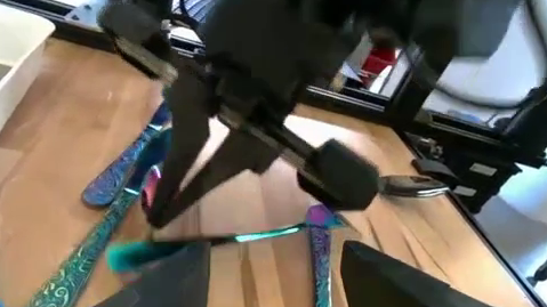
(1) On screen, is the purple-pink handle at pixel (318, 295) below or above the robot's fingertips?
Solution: below
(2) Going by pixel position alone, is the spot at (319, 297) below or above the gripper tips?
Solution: below
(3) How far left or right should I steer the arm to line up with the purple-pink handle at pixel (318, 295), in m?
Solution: 0.042 m to the right
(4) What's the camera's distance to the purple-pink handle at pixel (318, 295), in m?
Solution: 0.235 m
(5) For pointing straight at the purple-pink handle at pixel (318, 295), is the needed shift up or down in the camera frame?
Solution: down
